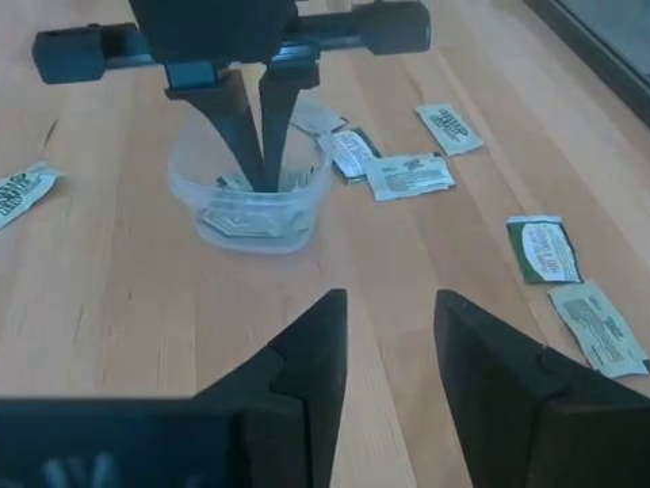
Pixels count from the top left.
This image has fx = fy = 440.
[request] What would a ruler say the paper at (615, 354) is, lengthwise? (in centimetres) Format: JSON
[reply] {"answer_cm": 5.7}
[request] Depth reading at the paper at (615, 354)? (in centimetres) Format: JSON
[reply] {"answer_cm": 23.8}
